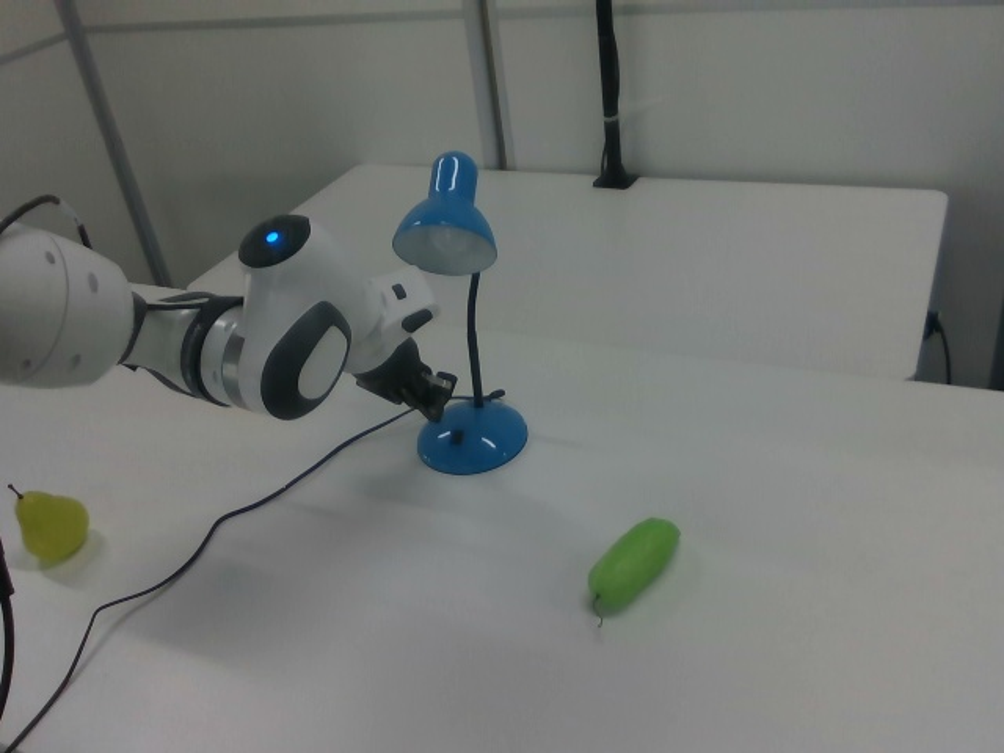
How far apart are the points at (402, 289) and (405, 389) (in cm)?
12.8
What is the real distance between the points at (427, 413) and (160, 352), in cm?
34.0
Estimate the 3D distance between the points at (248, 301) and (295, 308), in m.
0.04
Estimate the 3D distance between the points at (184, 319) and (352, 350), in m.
0.16
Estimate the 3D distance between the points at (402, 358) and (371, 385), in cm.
4.6
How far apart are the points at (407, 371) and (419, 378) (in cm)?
2.5
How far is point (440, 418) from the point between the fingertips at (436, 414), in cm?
1.5
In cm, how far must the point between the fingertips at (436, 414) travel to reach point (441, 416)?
2.0
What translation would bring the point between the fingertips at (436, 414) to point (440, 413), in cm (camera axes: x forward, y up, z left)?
-2.3, 0.3, -0.5
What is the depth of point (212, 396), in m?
0.88
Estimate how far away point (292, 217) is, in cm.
86.2
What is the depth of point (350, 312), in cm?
89.9
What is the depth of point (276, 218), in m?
0.86
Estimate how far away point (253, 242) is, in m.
0.85
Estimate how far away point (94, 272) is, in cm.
65.2
